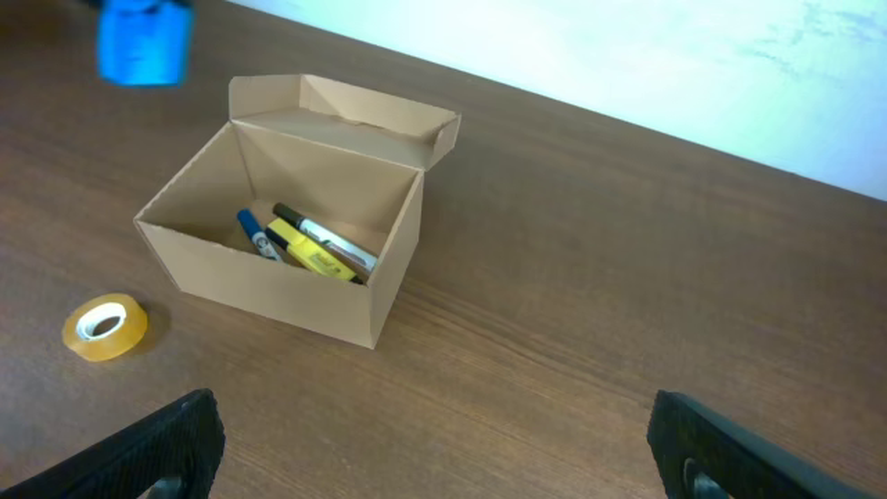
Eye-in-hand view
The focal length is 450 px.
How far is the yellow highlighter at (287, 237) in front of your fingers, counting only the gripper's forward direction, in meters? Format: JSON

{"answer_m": 0.34}

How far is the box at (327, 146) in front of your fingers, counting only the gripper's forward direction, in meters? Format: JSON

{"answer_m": 0.34}

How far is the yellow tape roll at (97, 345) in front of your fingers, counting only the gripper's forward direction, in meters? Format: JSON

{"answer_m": 0.22}

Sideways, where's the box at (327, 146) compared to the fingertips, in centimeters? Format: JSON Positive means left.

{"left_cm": 10}

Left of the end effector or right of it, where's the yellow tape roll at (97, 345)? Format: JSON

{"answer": "left"}

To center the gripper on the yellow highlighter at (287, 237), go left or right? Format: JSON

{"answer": "left"}

